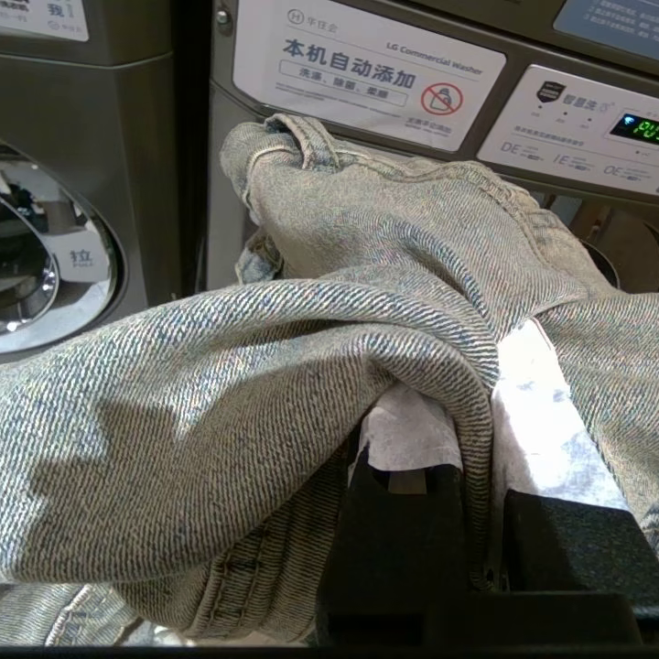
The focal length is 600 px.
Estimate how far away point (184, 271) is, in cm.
78.0
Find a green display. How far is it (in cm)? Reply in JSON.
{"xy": [640, 129], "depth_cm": 50.7}
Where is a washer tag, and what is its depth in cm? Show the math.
Pixel: (335, 62)
Edge pixels: (237, 35), (482, 102)
Span in pixels = sqrt((482 - 237)**2 + (102 - 35)**2) = 254 px
Physical span ~ 19.2 cm
Depth = focal length * physical span / span in pixels = 600 * 19.2 / 254 = 45.4 cm
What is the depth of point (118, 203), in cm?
61.2
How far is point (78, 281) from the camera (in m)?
0.716
